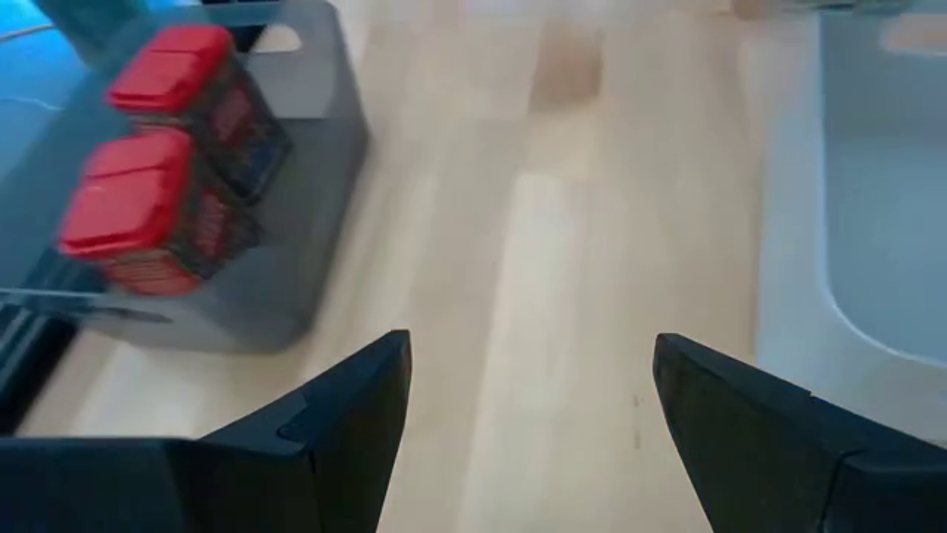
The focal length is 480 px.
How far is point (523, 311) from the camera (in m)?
0.254
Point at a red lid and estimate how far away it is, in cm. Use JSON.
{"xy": [126, 199], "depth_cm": 20.8}
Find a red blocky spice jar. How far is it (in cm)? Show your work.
Position in the image: (159, 224)
Edge pixels: (92, 261), (210, 169)
Size in pixels = √((210 - 92)² + (261 - 169)²) = 150 px
Real size ≈ 6.7 cm
Distance = focal length · real size / size in pixels = 480 · 6.7 / 150 = 21.4 cm
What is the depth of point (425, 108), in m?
0.341
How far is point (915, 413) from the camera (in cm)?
17.1
